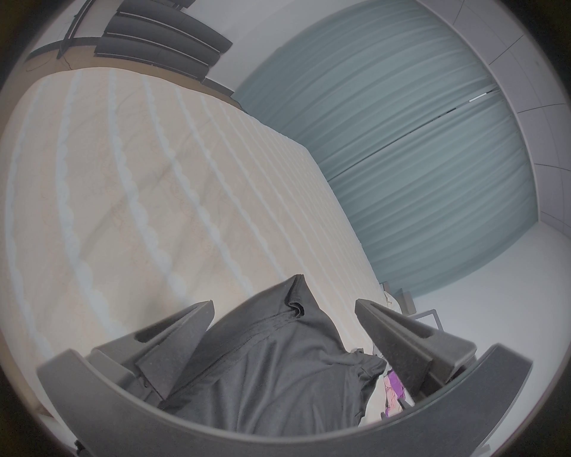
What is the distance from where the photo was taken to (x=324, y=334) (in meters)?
0.272

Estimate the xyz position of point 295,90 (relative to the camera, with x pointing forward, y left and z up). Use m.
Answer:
(1.264, -0.104, 1.437)

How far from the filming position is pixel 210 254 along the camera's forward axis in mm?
180

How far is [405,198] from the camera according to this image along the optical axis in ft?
3.911

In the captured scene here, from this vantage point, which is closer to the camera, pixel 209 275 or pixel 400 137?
pixel 209 275

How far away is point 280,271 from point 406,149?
1.555 metres

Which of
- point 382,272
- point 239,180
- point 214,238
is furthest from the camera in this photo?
point 382,272

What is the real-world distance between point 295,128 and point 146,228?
1.657 m

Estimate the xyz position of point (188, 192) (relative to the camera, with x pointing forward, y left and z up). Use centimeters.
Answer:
(18.8, 13.2, 4.9)

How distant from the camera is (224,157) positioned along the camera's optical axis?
11.15 inches

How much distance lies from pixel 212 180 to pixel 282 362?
0.294m

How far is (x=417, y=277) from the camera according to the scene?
1.363 metres

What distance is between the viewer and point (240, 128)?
398 mm

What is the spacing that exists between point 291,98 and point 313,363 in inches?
76.15

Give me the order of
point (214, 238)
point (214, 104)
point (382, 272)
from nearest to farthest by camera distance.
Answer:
point (214, 238) < point (214, 104) < point (382, 272)

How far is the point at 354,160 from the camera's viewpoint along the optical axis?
1286 mm

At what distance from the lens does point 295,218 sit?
1.348ft

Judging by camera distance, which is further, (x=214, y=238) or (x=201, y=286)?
(x=214, y=238)

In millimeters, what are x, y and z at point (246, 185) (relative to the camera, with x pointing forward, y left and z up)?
(303, 78, 87)

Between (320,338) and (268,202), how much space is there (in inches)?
12.01

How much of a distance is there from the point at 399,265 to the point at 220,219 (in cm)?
181.9

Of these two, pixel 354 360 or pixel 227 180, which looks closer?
pixel 227 180

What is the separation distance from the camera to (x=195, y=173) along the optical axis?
209mm
